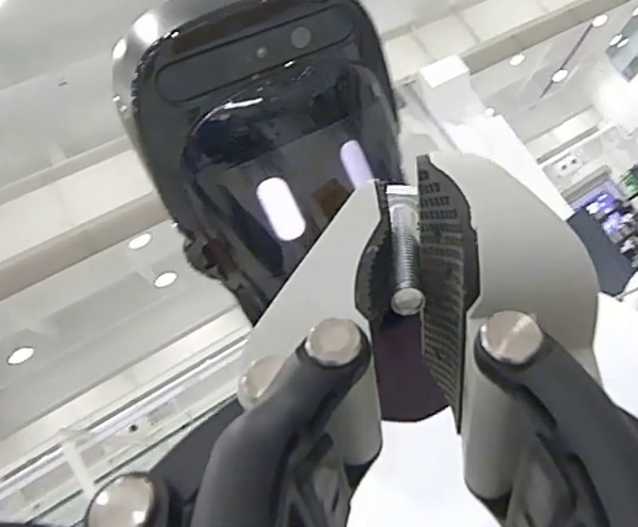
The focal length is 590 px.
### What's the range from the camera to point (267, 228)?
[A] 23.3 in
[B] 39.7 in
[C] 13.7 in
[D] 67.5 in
C

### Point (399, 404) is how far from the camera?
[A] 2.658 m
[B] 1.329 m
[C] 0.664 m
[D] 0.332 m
D

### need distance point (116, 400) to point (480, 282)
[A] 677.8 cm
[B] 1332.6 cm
A

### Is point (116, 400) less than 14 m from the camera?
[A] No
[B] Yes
B

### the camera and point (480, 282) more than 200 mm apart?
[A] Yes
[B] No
B

